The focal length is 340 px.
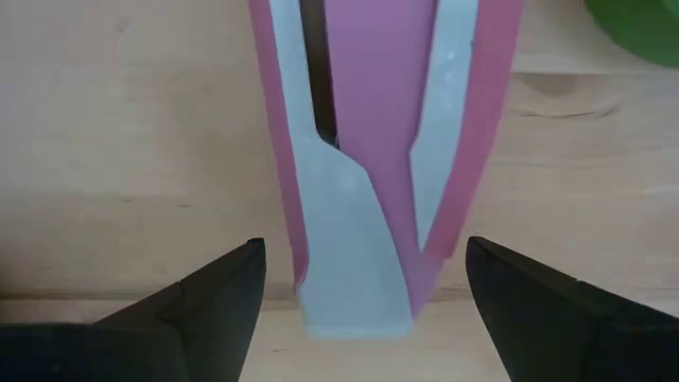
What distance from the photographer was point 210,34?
111mm

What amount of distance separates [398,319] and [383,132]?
2.40 inches

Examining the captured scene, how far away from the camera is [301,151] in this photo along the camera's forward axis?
0.093 meters

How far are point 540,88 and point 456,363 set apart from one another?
12.5 cm

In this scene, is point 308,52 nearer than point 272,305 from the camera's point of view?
Yes

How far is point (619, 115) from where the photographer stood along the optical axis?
0.414ft

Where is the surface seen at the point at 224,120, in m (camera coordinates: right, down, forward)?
(-0.039, -0.026, 0.120)

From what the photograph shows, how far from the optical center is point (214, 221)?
0.132 metres

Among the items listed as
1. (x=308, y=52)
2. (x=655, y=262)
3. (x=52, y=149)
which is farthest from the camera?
(x=655, y=262)

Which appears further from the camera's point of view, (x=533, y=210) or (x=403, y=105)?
(x=533, y=210)

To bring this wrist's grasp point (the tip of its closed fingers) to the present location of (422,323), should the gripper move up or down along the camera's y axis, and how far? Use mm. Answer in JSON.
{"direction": "down", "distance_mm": 39}

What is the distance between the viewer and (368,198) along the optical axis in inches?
3.90

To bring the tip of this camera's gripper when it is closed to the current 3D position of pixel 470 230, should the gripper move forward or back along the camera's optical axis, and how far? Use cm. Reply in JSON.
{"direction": "forward", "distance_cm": 2.9}

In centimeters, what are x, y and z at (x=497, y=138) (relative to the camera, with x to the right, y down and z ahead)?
(6.0, -2.0, 12.7)

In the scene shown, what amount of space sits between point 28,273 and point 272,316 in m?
0.098

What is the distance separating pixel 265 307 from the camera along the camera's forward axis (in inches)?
5.75

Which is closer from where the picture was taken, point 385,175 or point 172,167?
point 385,175

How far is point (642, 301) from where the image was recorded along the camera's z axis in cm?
15.3

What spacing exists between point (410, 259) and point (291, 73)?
6.4cm

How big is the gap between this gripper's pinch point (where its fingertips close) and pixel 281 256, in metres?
0.044

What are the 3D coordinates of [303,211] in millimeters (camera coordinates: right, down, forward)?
(-9, 5, 99)

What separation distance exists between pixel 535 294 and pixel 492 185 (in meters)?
0.065

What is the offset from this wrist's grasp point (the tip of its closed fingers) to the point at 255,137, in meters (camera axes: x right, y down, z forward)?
(-0.039, -0.039, 0.014)

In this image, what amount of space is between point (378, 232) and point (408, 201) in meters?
0.013

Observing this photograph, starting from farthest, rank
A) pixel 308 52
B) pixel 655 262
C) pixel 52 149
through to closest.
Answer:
pixel 655 262
pixel 52 149
pixel 308 52

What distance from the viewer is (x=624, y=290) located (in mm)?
150

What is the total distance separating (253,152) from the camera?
0.125 metres
